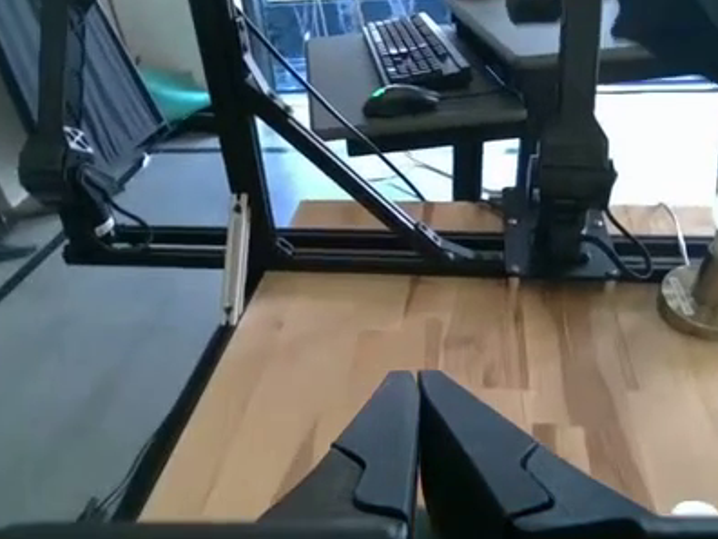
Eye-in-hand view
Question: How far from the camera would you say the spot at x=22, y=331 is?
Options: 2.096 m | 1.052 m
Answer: 2.096 m

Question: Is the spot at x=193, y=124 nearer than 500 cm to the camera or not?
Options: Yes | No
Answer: Yes

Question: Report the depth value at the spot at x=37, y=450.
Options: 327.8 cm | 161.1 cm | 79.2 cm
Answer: 161.1 cm

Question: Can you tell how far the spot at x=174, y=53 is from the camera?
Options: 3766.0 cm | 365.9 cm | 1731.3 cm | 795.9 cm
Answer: 365.9 cm

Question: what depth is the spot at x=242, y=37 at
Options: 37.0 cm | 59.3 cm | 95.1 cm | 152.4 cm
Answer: 59.3 cm

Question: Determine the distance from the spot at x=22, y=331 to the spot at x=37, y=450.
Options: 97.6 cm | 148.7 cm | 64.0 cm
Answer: 64.0 cm

